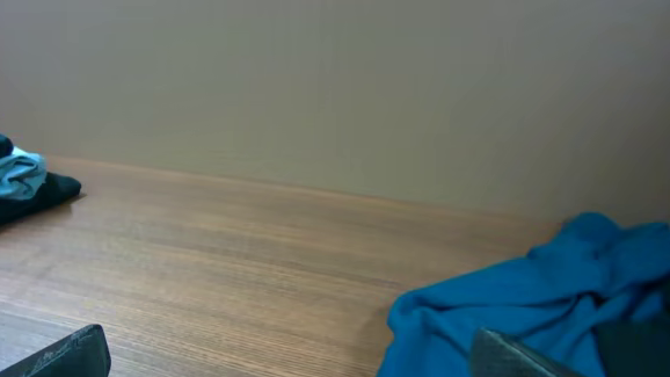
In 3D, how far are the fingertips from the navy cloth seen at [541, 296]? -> Approximately 37.1 cm.
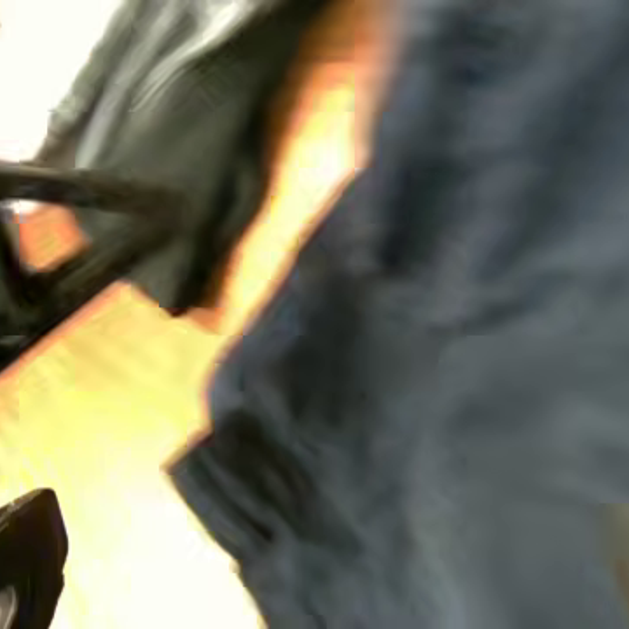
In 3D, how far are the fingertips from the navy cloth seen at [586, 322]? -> Approximately 14.0 cm.
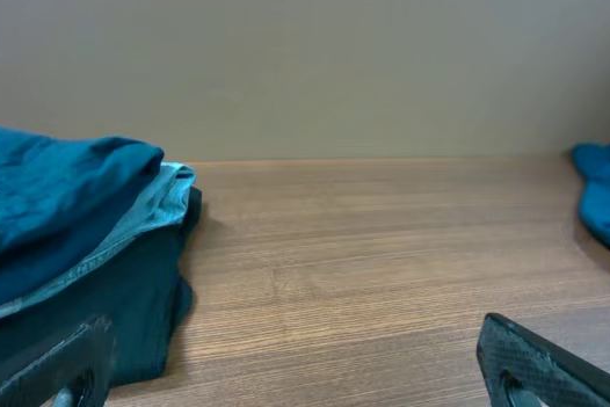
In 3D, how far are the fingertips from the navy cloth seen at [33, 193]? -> Approximately 28.2 cm.
